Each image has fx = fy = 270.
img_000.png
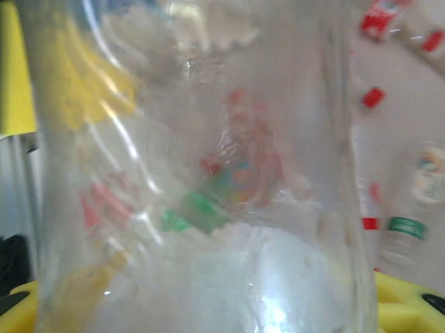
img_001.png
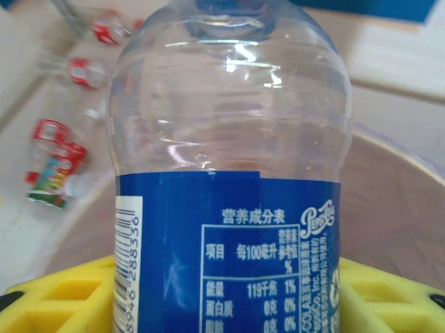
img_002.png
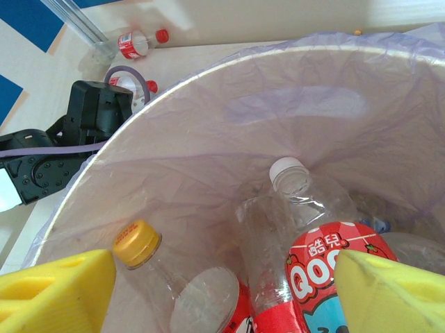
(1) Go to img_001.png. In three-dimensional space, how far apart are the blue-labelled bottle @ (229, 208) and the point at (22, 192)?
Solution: 64.2 cm
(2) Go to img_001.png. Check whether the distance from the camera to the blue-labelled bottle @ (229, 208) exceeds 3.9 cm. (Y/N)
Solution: Y
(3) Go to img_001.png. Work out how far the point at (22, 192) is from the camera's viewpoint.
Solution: 55.0 cm
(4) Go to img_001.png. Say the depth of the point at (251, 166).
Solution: 6.6 cm
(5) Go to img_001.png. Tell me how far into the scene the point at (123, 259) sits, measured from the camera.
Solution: 6.1 cm
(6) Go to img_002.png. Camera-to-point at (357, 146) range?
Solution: 17.8 cm
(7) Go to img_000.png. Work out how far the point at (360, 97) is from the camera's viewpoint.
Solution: 46.2 cm
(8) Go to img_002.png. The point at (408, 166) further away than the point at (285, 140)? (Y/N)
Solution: N
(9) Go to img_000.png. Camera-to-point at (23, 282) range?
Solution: 39.6 cm
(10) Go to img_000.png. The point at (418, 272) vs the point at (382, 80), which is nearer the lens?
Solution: The point at (418, 272)
